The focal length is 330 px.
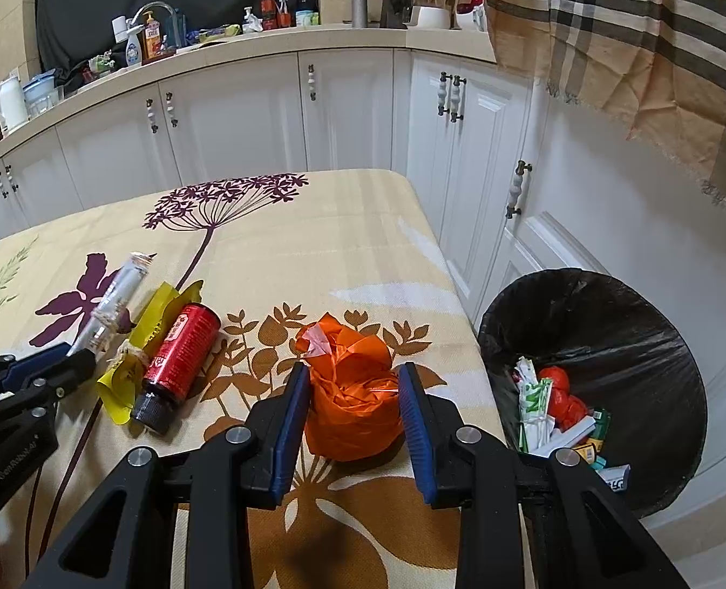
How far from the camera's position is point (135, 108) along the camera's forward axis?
0.731 m

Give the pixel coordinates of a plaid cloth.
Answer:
(652,50)

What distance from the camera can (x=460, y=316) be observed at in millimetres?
182

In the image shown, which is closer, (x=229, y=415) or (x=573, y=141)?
(x=229, y=415)

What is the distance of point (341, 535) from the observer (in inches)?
4.07

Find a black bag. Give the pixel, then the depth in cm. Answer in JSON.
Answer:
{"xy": [598, 396], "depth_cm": 30.6}

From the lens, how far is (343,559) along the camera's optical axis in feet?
0.316

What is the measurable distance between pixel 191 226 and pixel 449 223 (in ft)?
2.485

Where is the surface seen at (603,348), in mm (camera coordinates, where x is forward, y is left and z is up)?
(322, -290, -66)

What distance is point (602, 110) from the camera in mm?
263

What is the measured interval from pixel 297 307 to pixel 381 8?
1507 mm

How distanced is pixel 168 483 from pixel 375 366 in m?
0.082

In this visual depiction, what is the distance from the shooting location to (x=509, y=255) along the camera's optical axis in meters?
0.636

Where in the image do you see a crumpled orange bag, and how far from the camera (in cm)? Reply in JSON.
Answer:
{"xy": [355, 396], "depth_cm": 11.3}

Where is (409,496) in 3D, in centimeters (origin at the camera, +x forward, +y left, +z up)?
(11.5, -1.9, -8.1)

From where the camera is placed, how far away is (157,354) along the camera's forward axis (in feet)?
0.487

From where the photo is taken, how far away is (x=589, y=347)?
0.338 m

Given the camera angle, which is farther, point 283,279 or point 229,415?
point 283,279

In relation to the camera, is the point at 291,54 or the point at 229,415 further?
the point at 291,54

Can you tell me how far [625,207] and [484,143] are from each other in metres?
0.375
